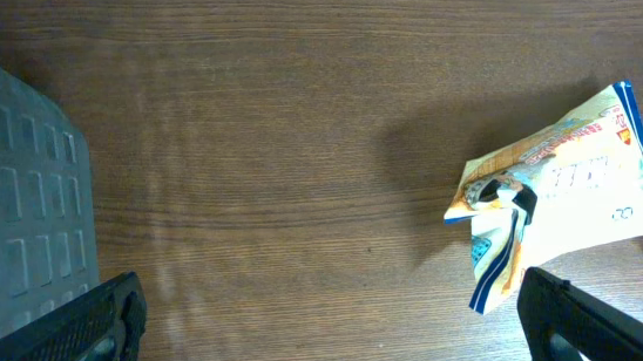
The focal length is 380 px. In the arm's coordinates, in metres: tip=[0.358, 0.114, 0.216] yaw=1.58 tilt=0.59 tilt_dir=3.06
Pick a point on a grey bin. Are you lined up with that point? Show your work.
Grey bin: pixel (26, 238)
Spot straight below the gripper: (315, 232)
Gap right in the picture ≈ -0.165 m
Gap up in the picture ≈ 0.001 m
Picture right, in the arm's axes = (cos(yaw), sin(yaw)) = (cos(1.58), sin(1.58)) = (-0.009, 1.000)
Picture up, in the arm's axes = (-sin(yaw), cos(yaw)) = (-1.000, -0.009)
Move = gap right × picture right + gap up × picture up = -0.165 × (-0.009, 1.000) + 0.001 × (-1.000, -0.009) = (0.000, -0.165) m
Target = tip + move = (0.358, 0.114) + (0.000, -0.165) = (0.358, -0.051) m
Length of the move = √(0.000² + (-0.165)²) = 0.165 m
Lined up (within 0.02 m)? 0.165 ≥ 0.02, so no
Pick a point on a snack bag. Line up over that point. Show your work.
Snack bag: pixel (561, 195)
Spot straight below the gripper: (315, 232)
Gap right in the picture ≈ 0.192 m
Gap up in the picture ≈ 0.033 m
Picture right, in the arm's axes = (cos(yaw), sin(yaw)) = (cos(1.58), sin(1.58)) = (-0.009, 1.000)
Picture up, in the arm's axes = (-sin(yaw), cos(yaw)) = (-1.000, -0.009)
Move = gap right × picture right + gap up × picture up = 0.192 × (-0.009, 1.000) + 0.033 × (-1.000, -0.009) = (-0.035, 0.192) m
Target = tip + move = (0.358, 0.114) + (-0.035, 0.192) = (0.323, 0.306) m
Length of the move = √((-0.035)² + 0.192²) = 0.195 m
Lined up already (within 0.02 m)? 0.195 ≥ 0.02, so no
